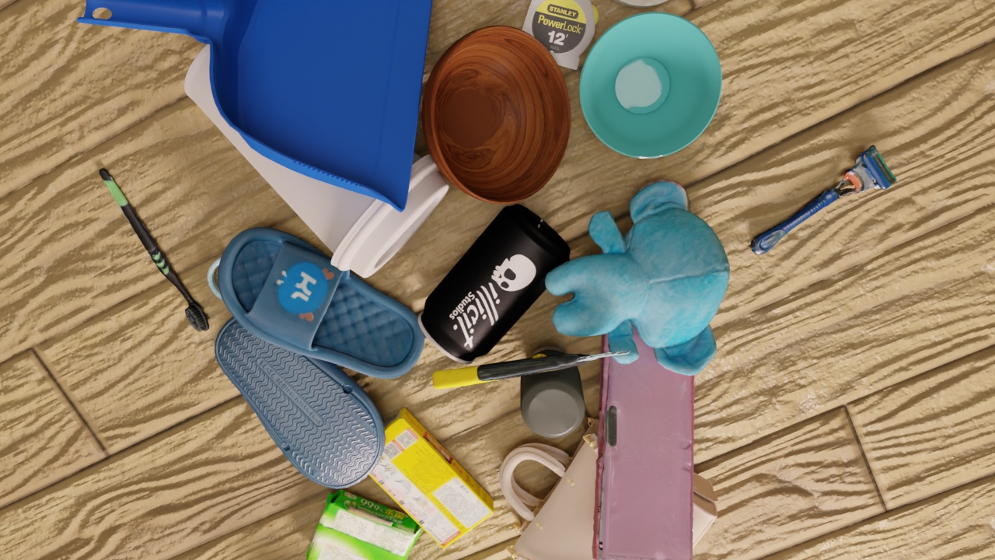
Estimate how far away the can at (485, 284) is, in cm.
67.8
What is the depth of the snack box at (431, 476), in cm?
77.5
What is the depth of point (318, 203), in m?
0.567
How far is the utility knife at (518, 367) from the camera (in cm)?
64.9
